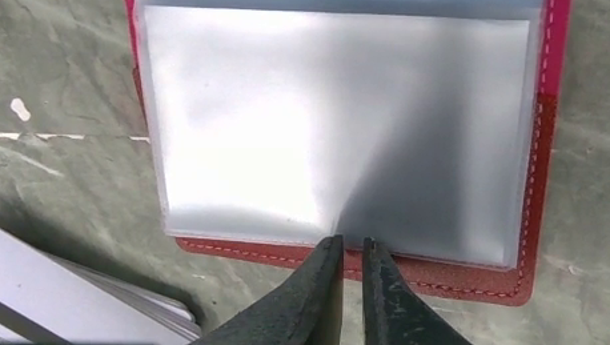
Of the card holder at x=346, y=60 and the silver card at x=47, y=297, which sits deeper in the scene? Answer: silver card
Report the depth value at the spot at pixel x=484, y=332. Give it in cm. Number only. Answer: 16.0
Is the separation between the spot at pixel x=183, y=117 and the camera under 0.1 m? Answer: no
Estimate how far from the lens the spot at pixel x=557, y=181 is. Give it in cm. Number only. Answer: 13.2
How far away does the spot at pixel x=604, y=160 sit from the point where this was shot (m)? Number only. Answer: 0.125
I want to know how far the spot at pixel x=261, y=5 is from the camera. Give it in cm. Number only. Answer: 13.1
